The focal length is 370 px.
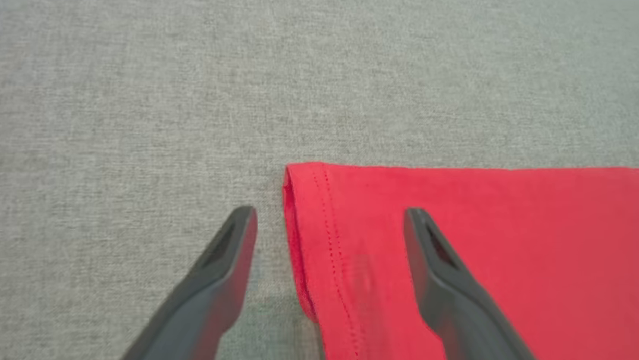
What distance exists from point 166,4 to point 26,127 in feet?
0.30

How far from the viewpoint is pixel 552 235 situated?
7.56 inches

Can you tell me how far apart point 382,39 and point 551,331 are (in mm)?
178

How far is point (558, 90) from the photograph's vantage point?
0.777 ft

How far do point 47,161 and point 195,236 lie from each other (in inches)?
2.72

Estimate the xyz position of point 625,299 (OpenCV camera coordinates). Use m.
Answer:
(0.162, 0.063, 0.189)

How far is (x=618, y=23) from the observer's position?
298 millimetres

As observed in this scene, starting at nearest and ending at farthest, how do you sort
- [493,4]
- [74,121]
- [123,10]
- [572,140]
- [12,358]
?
[12,358] < [74,121] < [123,10] < [572,140] < [493,4]

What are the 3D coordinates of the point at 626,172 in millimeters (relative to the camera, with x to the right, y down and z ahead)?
(186, -5, 221)

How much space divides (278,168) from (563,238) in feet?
0.50

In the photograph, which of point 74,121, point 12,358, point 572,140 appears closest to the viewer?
point 12,358

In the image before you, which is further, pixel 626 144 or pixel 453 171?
pixel 626 144

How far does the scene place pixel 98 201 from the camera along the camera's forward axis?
15.0cm

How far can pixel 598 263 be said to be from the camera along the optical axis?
193mm

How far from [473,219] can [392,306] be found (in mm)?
62

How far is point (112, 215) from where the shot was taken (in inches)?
5.87

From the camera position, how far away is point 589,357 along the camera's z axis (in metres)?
0.17

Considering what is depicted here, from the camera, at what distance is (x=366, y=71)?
8.12 inches

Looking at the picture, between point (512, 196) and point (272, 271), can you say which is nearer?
point (272, 271)

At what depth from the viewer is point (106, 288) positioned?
0.456 feet

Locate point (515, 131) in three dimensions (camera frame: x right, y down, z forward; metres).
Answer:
(0.113, -0.028, 0.214)

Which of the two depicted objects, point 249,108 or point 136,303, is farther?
point 249,108

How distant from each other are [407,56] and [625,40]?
202mm
